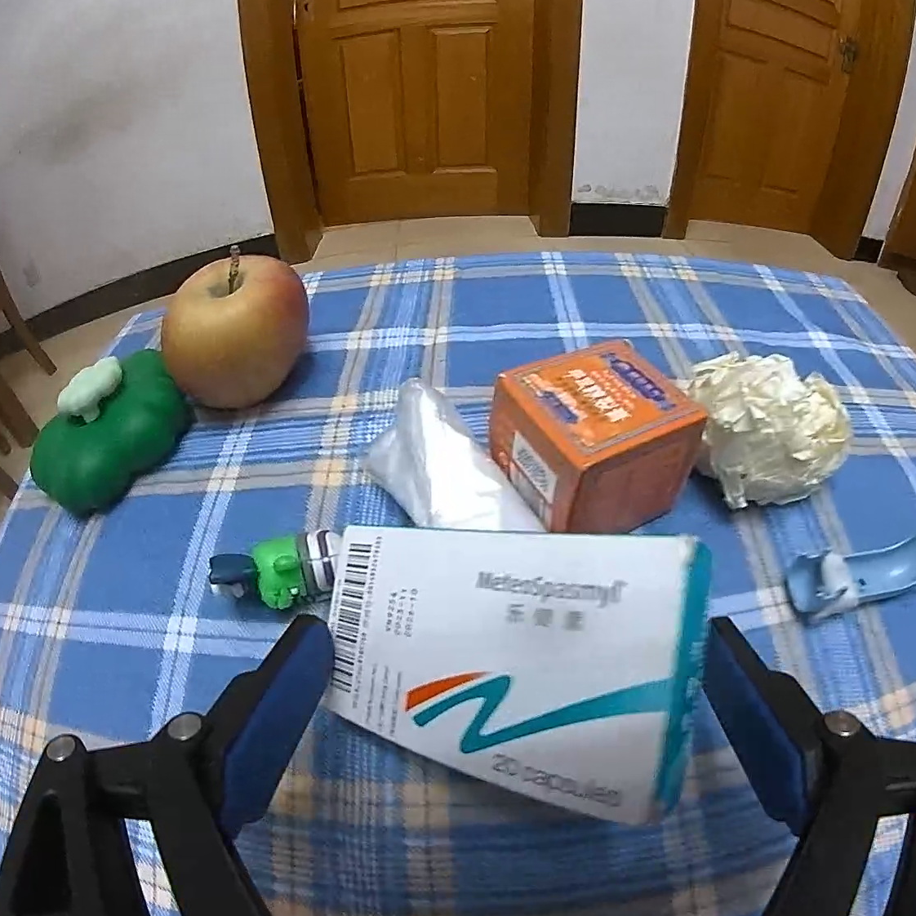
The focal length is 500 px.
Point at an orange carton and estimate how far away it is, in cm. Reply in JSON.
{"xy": [598, 435], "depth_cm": 12.7}
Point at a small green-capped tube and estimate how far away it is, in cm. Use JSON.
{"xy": [276, 574], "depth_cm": 12.8}
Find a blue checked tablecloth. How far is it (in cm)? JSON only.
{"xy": [688, 313], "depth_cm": 25.1}
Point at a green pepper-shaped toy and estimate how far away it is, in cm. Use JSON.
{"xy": [108, 443], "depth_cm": 15.7}
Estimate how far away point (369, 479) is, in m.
0.175
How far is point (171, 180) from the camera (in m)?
1.091
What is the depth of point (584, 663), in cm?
8.6
